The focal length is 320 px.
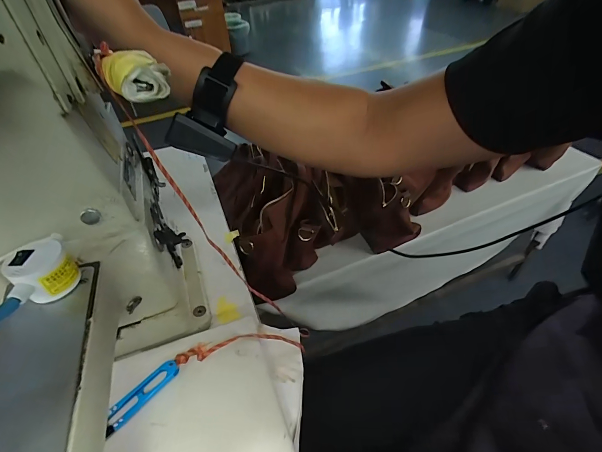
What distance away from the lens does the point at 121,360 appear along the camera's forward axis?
335 mm

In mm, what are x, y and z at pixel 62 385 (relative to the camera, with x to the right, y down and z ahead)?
(-141, 95, 192)

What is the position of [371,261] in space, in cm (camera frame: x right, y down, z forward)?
(15.8, 8.0, 72.5)

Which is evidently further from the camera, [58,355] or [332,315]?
[332,315]

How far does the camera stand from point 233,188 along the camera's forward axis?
0.70 meters

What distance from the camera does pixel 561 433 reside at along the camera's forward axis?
288 mm

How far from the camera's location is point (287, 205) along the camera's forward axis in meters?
0.55

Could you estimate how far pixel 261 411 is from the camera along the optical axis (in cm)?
30.2

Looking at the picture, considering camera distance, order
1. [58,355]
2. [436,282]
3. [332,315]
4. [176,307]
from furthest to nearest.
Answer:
1. [436,282]
2. [332,315]
3. [176,307]
4. [58,355]

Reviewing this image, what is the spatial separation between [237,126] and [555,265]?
1.31 m

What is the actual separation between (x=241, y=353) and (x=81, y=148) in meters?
0.24

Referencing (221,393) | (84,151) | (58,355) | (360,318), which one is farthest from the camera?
(360,318)

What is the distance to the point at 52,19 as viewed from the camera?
21.7 cm

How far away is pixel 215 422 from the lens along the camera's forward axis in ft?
0.97

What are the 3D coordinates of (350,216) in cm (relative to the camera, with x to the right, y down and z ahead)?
(9.8, -1.8, 64.1)

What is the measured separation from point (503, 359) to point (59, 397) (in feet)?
1.46

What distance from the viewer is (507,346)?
1.335 ft

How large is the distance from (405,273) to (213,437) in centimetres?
65.2

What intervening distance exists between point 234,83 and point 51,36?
147 mm

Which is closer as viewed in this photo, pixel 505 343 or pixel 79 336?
pixel 79 336

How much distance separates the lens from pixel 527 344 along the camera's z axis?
15.04 inches

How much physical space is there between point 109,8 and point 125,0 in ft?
0.05

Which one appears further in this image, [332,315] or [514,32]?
[332,315]
